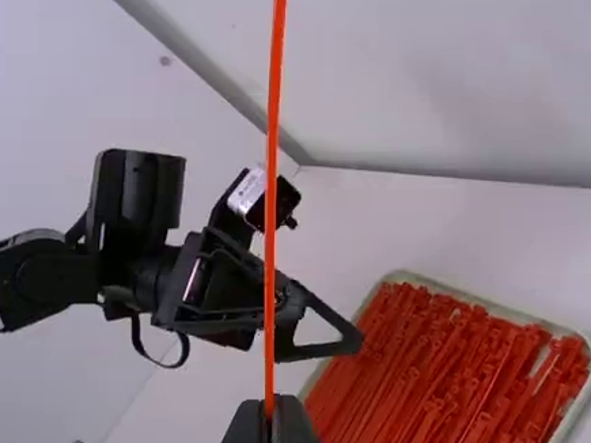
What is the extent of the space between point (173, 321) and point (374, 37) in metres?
0.375

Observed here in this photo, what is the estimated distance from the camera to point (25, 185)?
0.798m

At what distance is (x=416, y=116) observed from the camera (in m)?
0.624

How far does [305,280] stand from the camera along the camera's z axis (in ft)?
2.432

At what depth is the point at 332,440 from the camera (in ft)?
1.638

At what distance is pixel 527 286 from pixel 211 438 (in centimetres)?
42.5

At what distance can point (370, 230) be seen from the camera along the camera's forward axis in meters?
0.697

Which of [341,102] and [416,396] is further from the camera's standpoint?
[341,102]

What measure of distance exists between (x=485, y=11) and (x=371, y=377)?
1.099ft

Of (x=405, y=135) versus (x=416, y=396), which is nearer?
(x=416, y=396)

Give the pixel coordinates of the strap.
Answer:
(275, 144)

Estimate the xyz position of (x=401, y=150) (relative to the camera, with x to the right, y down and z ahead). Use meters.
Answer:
(0.141, -0.095, 0.724)

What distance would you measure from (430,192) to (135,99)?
49.4 centimetres

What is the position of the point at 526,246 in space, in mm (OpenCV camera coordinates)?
(210, 23, 494)

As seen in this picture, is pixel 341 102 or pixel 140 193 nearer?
pixel 140 193

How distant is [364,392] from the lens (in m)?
0.510

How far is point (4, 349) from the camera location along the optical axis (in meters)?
0.810

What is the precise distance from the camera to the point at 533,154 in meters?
0.537
